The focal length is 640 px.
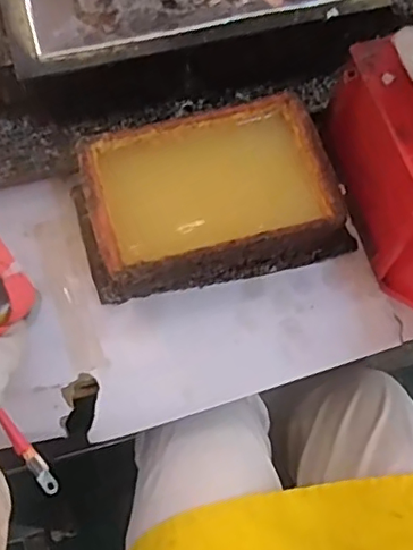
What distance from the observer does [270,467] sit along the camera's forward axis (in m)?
0.563

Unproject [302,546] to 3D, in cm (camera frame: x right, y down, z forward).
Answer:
(7.8, 22.0, 51.1)

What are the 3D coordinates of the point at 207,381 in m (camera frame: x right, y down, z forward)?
(0.000, 0.091, 0.539)

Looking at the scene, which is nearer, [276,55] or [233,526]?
[233,526]

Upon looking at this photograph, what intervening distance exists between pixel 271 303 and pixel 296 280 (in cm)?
3.2

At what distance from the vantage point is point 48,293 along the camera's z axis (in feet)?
1.813

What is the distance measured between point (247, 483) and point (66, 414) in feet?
0.542

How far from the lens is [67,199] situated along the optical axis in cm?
58.8

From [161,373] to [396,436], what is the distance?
9.00 inches

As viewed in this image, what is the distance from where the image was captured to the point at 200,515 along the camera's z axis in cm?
50.3

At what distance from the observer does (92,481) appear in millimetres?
1144

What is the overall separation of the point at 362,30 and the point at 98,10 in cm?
24.3

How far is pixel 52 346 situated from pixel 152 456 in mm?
131

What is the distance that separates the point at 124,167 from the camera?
0.543m

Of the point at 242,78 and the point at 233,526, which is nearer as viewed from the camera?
the point at 233,526

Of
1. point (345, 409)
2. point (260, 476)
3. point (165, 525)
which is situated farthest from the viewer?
point (345, 409)

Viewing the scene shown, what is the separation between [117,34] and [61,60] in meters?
0.056

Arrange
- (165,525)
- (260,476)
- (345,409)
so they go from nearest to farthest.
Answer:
1. (165,525)
2. (260,476)
3. (345,409)

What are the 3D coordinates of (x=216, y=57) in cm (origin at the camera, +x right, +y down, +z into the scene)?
(0.9, -19.7, 58.3)

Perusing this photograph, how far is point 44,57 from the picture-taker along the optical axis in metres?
0.548

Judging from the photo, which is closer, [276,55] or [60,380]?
[60,380]

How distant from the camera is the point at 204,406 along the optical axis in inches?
21.12

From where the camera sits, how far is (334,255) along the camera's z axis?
0.573 meters
